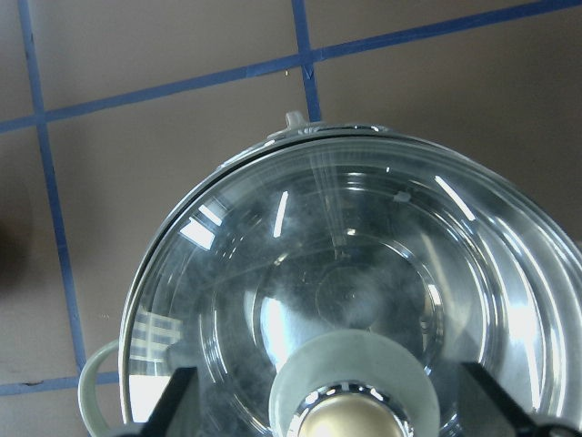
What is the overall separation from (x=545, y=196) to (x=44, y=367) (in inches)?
17.55

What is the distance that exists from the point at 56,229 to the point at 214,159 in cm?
15.6

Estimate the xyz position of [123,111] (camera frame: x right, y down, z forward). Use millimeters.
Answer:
(-150, -90, 362)

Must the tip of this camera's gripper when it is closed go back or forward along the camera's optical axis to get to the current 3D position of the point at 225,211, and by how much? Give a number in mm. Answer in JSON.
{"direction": "forward", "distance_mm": 72}

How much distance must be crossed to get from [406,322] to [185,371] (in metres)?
0.181

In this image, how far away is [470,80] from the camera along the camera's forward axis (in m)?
0.325

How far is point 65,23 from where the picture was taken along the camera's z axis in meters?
0.369

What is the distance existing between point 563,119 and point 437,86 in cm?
9.7

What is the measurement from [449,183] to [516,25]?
190mm

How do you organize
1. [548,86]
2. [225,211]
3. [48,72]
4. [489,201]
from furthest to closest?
[48,72] > [548,86] > [225,211] > [489,201]

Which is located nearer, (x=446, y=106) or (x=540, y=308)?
(x=540, y=308)

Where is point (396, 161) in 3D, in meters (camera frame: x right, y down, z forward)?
(0.052, -0.028, 0.216)

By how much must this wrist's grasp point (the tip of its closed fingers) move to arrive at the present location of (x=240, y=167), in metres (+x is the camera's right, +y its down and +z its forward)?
(-0.039, -0.085, 0.055)

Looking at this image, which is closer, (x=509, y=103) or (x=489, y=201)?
(x=489, y=201)

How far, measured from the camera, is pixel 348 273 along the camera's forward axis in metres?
0.282

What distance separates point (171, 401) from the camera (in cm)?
12.1

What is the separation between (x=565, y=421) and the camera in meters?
0.202

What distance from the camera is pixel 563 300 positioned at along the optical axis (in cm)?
20.1

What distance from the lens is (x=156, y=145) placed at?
359 mm

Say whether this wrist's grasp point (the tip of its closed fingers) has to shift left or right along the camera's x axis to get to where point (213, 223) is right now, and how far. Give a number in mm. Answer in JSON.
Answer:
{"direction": "left", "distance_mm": 57}

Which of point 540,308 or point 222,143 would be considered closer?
point 540,308

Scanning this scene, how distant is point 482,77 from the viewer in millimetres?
324

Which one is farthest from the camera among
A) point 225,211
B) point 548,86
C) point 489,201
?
point 548,86

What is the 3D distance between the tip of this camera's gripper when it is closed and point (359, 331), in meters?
0.022

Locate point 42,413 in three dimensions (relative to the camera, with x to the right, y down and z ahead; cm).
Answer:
(-22.9, 17.9, 37.6)

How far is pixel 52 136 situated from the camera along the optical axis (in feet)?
1.217
